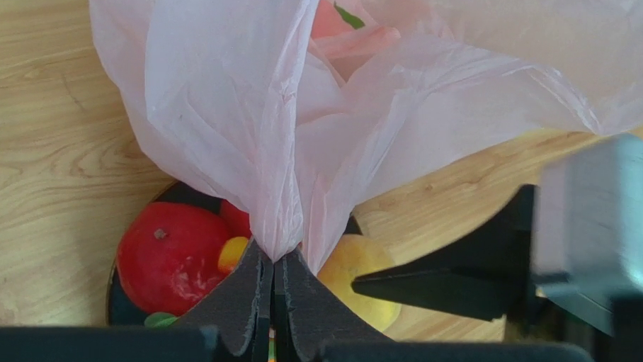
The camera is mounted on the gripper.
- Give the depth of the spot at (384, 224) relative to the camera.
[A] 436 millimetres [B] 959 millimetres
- [A] 436 millimetres
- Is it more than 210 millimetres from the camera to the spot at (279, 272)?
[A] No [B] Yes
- [A] No
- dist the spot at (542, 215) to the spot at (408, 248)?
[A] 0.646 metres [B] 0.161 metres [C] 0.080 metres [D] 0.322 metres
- [D] 0.322 metres
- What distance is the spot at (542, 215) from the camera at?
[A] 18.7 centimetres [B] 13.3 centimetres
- [B] 13.3 centimetres
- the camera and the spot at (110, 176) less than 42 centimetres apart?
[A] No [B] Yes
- [B] Yes
